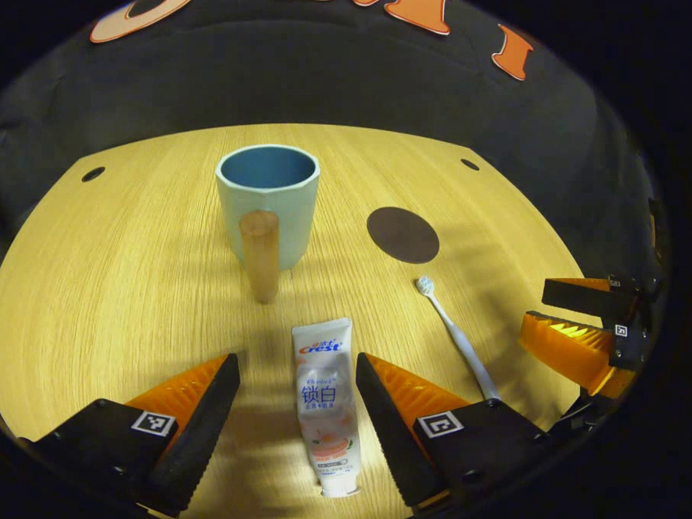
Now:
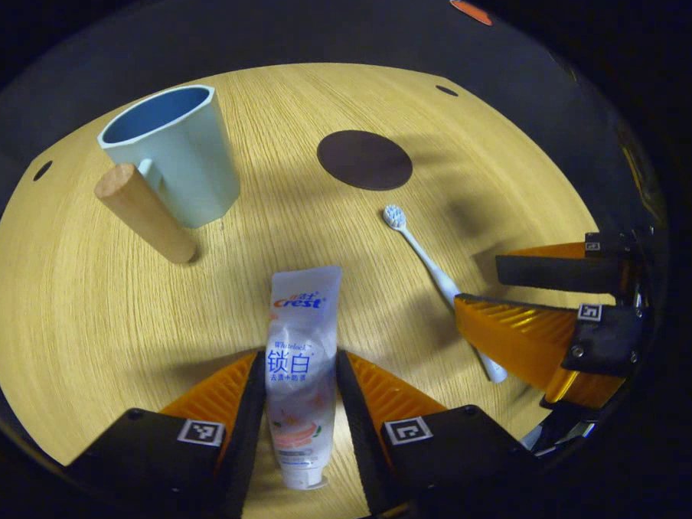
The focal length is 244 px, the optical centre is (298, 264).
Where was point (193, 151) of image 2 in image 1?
[299, 210]
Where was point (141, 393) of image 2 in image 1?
hidden
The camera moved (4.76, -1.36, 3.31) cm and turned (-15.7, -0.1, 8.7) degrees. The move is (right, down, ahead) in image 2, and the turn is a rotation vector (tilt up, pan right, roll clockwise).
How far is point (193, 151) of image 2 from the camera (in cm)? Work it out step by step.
Same point in image 1: (299, 210)
Lens distortion: too large to triangulate
Depth by eye ≈ 11.7 cm
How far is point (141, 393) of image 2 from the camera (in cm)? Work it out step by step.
Same point in image 1: hidden, so can't triangulate
Depth by eye ≈ 13.3 cm
